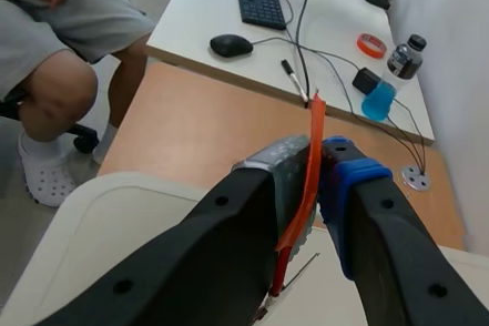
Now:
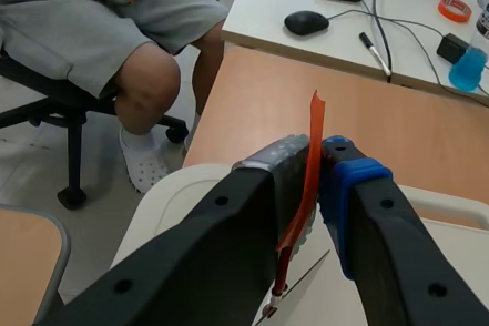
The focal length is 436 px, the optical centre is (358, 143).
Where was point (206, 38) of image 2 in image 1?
[129, 50]
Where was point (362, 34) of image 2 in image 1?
[283, 61]
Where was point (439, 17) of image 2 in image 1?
[357, 51]
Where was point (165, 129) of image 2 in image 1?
[74, 137]
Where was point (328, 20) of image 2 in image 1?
[253, 45]
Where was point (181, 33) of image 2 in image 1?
[102, 43]
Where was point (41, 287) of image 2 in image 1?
out of view
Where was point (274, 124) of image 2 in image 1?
[193, 140]
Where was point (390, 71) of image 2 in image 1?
[308, 98]
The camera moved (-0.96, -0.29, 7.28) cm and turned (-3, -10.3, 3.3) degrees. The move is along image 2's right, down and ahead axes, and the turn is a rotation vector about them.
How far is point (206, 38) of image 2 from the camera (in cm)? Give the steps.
Same point in image 1: (129, 50)
Lens distortion: small
Corrected for the turn = (129, 50) rotated by (3, 10.3, -3.3) degrees = (214, 44)
Shift in x = 214 - 206 = 8 px, too small to triangulate
Depth by eye ≈ 99.2 cm
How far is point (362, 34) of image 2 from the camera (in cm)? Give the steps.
Same point in image 1: (283, 61)
Lens distortion: small
Corrected for the turn = (283, 61) rotated by (3, 10.3, -3.3) degrees = (356, 41)
Shift in y = 41 - 34 = 7 px, too small to triangulate
Depth by eye ≈ 94.8 cm
